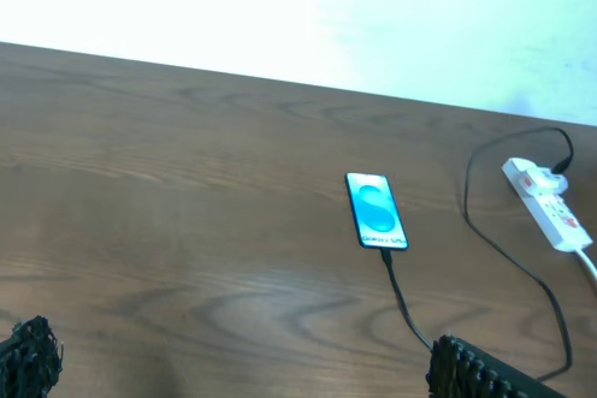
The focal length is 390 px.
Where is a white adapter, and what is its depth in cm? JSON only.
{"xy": [538, 185], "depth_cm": 67.5}
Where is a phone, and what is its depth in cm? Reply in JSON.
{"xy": [373, 203], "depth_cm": 63.2}
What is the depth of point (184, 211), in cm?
57.4
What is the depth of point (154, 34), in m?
0.78
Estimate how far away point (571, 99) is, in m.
0.91
